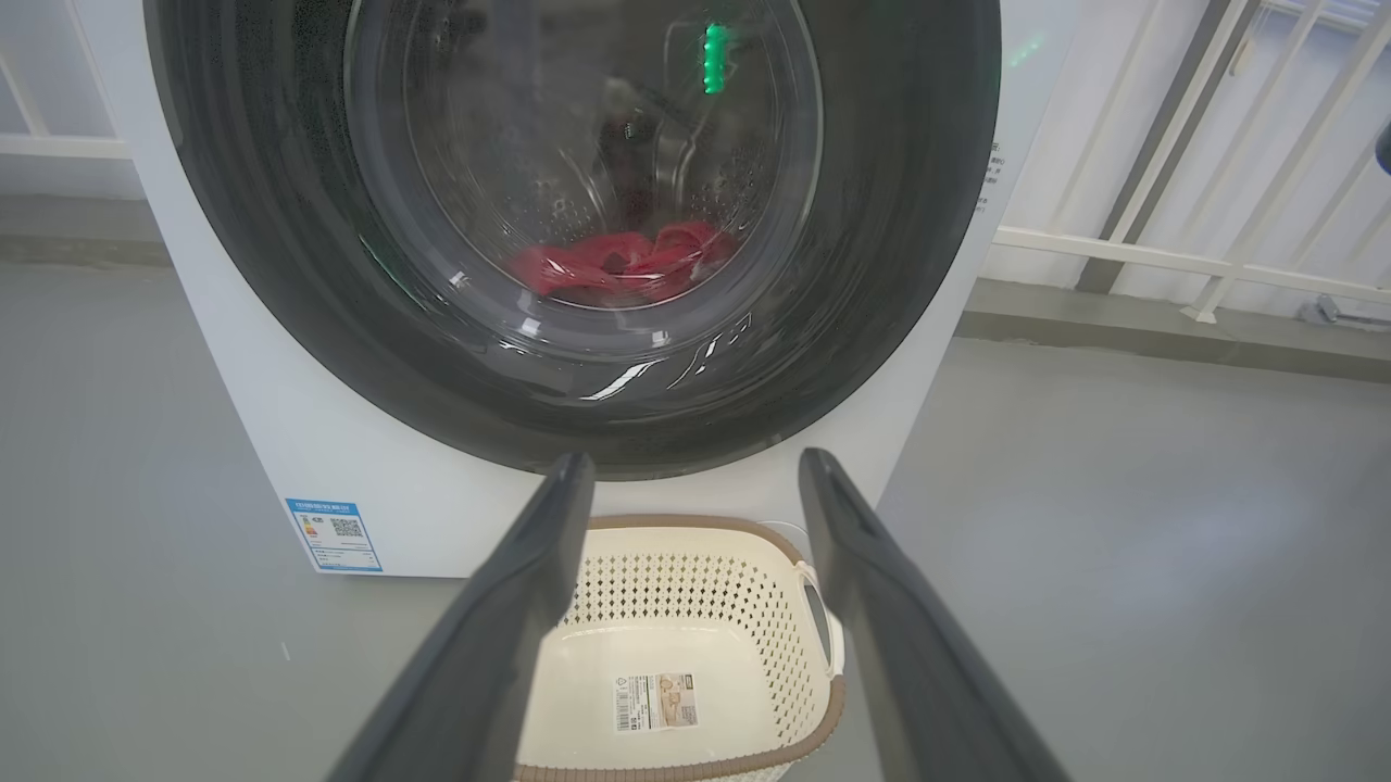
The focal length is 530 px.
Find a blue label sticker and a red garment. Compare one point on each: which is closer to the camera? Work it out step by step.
Blue label sticker: pixel (330, 525), depth ≈ 52.4 cm
Red garment: pixel (621, 264), depth ≈ 47.3 cm
Comparison: 47.3 < 52.4
Closer: red garment
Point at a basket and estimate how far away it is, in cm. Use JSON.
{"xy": [688, 682], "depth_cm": 54.2}
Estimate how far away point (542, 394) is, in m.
0.41
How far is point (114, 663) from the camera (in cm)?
48.8
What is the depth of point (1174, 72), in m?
1.13
